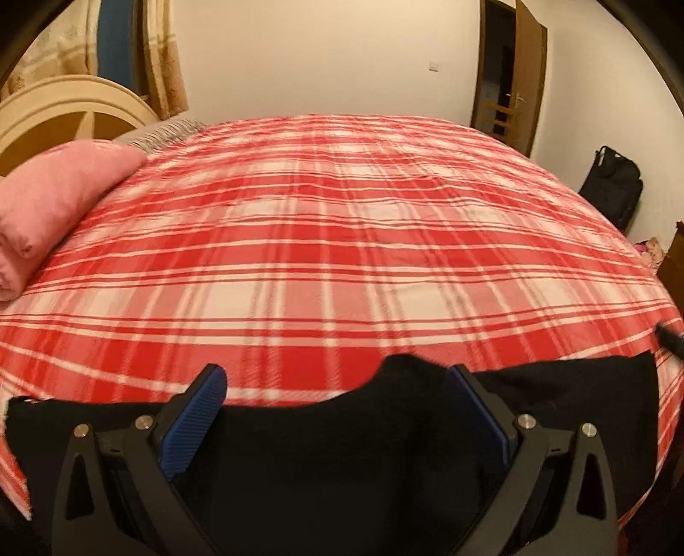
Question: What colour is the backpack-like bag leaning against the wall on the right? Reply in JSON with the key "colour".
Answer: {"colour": "black"}

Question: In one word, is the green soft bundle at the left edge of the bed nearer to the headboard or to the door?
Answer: Pink

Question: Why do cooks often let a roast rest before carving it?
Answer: Resting lets the meat hold on to more of its juices when it is cut.

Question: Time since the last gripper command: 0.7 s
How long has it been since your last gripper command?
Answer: 0.7 seconds

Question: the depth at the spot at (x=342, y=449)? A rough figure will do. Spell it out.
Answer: four inches

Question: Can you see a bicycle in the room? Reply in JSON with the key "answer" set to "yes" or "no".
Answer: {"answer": "no"}

